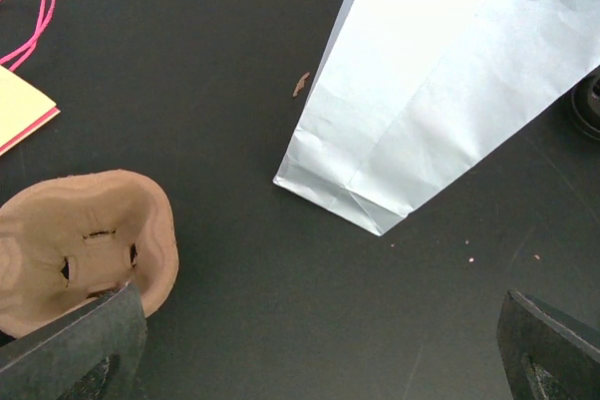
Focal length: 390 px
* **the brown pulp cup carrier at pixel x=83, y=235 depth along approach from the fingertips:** 161 mm
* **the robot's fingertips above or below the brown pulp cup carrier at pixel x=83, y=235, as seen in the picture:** below
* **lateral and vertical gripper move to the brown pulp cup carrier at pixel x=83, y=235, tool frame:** 175 mm left, 88 mm down
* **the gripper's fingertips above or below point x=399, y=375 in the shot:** above
